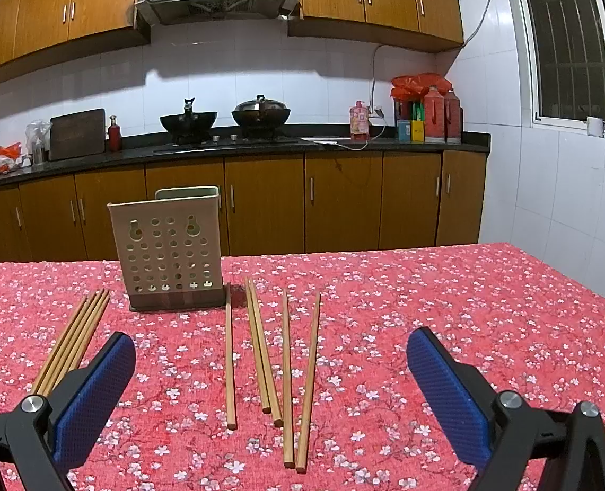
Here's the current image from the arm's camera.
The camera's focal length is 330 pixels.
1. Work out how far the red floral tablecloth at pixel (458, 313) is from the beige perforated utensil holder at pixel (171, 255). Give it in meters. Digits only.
0.37
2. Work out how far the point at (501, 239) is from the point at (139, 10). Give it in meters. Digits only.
2.44
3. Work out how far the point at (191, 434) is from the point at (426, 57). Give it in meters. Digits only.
2.58
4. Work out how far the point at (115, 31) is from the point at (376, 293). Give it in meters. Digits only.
1.83
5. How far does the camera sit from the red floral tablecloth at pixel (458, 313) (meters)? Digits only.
0.38
